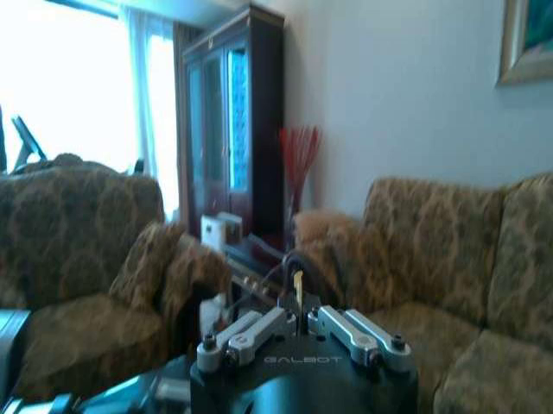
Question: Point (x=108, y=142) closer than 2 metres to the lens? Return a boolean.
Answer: False

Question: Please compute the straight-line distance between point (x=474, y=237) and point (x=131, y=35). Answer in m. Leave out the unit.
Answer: 3.97

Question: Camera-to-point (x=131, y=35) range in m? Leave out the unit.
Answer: 3.53

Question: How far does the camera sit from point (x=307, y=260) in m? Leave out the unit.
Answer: 1.55

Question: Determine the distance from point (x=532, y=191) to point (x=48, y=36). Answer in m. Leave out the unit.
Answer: 4.42

